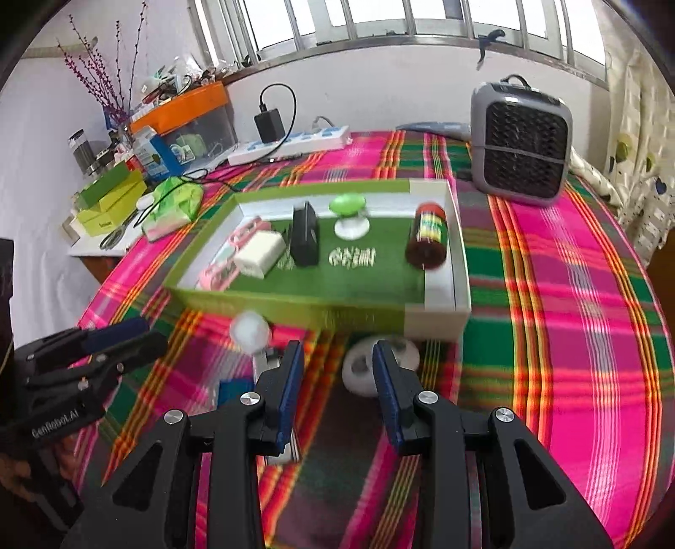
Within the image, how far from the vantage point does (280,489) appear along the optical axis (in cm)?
11.0

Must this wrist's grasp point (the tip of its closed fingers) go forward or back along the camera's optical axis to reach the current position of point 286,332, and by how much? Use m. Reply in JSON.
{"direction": "forward", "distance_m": 0.052}

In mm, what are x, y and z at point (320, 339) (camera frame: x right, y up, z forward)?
(-10, -38, 172)

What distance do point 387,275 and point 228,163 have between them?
1.664 ft

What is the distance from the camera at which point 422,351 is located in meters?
0.152

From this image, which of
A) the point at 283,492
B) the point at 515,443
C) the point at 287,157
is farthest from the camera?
the point at 287,157

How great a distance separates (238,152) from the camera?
0.471 metres

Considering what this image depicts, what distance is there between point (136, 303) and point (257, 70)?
654mm

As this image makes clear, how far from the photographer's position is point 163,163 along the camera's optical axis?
0.529 m

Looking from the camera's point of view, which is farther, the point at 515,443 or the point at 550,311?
the point at 550,311

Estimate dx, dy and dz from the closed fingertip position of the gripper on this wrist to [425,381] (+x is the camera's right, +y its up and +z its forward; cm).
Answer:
(5.2, -2.1, 0.9)

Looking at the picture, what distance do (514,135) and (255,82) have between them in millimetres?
668

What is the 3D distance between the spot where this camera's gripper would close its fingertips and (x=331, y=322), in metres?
0.036

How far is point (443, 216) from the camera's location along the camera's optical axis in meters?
0.191

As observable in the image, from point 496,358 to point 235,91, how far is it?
2.722 feet

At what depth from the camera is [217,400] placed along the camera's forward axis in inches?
5.52

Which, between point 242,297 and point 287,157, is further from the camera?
point 287,157

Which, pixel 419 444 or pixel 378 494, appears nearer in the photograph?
pixel 419 444

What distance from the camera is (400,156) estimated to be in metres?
0.350

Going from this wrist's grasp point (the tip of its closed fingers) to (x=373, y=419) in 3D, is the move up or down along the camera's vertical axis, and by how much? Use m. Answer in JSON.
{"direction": "down", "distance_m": 0.040}

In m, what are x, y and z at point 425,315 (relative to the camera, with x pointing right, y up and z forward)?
(0.049, -0.017, 0.134)

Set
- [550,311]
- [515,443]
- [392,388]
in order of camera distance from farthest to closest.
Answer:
[550,311]
[392,388]
[515,443]

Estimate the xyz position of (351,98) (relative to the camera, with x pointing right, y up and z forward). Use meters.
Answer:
(0.039, 0.457, 0.523)

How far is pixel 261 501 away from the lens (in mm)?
105

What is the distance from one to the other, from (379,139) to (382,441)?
468 mm

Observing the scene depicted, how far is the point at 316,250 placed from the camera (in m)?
0.213

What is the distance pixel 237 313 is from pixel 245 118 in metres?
0.697
